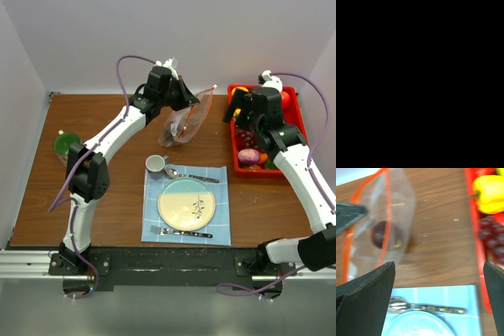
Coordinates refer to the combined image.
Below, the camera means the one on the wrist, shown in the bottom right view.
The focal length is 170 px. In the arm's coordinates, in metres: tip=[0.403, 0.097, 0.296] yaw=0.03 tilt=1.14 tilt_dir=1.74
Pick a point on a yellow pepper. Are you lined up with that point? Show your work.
Yellow pepper: at (494, 193)
Going straight down, the gripper lands at: (473, 278)
Error right in the picture ≈ 0.061 m
Error up in the picture ≈ 0.151 m
Picture right, in the arm's axes = (cos(yaw), sin(yaw)) = (cos(0.03), sin(0.03)) = (1.000, 0.030)
Picture up, in the arm's axes = (-sin(yaw), cos(yaw)) = (-0.030, 1.000)
Move = error right × picture right + error up × picture up = 0.061 × (1.000, 0.030) + 0.151 × (-0.030, 1.000) = (0.056, 0.153) m
New position = tip + move = (0.403, 0.097) + (0.056, 0.153) = (0.459, 0.250) m
Length of the move = √(0.056² + 0.153²) = 0.163 m
Lined up (within 0.02 m)? 0.163 ≥ 0.02, so no
